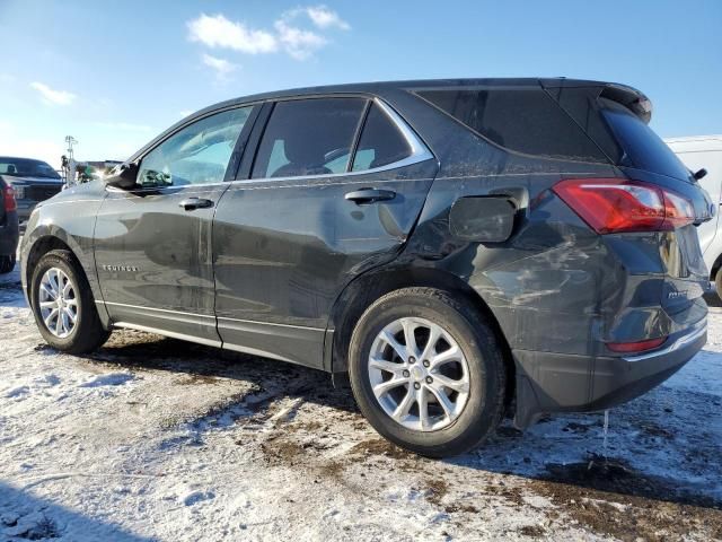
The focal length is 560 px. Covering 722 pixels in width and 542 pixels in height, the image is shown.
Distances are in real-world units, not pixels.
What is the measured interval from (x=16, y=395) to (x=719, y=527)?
3462 millimetres

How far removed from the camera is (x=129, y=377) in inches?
140

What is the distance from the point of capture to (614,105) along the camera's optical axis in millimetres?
2439

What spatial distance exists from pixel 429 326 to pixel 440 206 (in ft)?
1.76

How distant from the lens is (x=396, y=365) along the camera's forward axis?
2574mm

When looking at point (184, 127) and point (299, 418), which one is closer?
point (299, 418)

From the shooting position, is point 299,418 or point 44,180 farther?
point 44,180

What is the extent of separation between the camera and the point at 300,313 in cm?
287

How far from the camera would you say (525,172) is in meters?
2.32

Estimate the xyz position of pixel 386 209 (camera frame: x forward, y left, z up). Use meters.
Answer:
(2.59, -0.12, 0.29)

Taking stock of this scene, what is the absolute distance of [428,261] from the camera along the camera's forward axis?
2.46 meters

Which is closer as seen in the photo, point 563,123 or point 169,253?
point 563,123

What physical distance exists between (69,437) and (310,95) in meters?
2.16

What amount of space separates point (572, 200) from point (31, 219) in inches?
156

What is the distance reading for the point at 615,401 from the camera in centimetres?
221

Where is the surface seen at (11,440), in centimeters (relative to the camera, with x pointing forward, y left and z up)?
(259, 163, -79)

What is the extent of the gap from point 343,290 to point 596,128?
4.36 feet

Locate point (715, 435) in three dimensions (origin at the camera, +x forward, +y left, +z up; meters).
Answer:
(2.92, -1.86, -0.86)

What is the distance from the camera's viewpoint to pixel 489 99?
253cm

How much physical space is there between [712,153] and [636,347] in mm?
5940

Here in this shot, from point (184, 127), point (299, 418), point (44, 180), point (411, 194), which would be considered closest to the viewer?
point (411, 194)

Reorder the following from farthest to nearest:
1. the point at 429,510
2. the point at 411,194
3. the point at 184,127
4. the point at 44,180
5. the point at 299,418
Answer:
the point at 44,180 > the point at 184,127 > the point at 299,418 > the point at 411,194 > the point at 429,510

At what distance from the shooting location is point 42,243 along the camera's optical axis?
13.8ft
